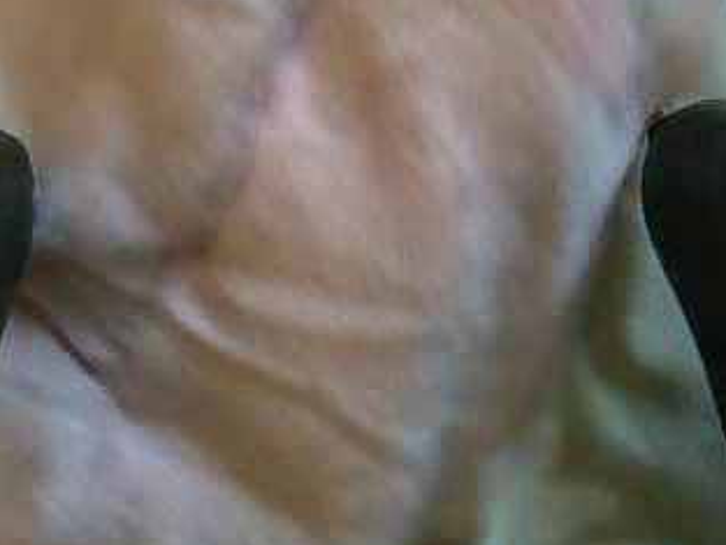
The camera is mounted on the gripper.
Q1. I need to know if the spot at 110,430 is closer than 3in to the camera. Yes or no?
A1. No

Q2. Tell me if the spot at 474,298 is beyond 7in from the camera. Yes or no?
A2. No

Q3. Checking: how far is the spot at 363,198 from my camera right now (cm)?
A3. 9.9cm

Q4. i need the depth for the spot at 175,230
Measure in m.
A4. 0.097m

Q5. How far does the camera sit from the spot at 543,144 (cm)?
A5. 9.7cm

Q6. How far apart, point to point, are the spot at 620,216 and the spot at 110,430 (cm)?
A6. 6.3cm

